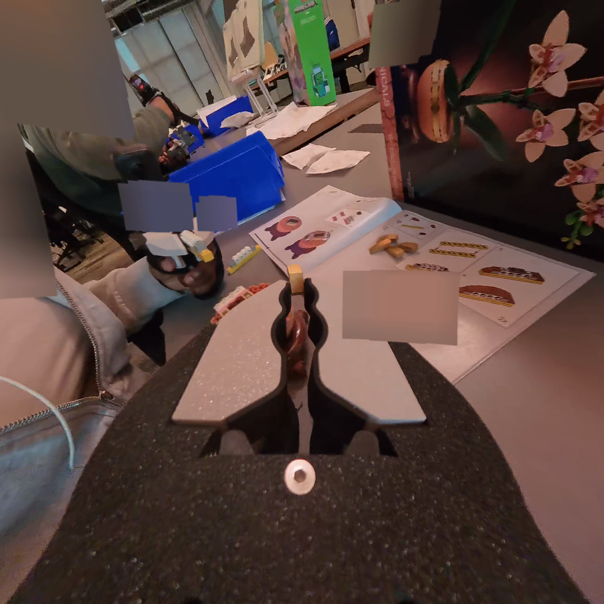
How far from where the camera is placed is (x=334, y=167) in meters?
0.515

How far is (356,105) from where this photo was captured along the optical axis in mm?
746

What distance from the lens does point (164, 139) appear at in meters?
0.805

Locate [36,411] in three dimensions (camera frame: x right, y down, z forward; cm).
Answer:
(-21.8, 9.0, 20.8)

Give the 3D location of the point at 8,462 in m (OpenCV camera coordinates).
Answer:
(-0.206, 0.113, 0.178)

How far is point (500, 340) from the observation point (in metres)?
0.182

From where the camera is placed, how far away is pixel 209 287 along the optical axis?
340 millimetres

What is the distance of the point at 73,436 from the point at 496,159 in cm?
43.7

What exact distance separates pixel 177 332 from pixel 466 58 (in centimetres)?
39.2

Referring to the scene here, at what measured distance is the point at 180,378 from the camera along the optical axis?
7.4cm

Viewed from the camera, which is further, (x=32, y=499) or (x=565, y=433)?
(x=32, y=499)

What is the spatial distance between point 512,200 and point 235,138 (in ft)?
3.925

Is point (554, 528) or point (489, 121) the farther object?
point (489, 121)

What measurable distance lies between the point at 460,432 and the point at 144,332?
1.485ft

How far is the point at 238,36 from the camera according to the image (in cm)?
94.4

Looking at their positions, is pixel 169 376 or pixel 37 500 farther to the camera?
pixel 37 500

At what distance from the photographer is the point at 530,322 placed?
18.2 cm
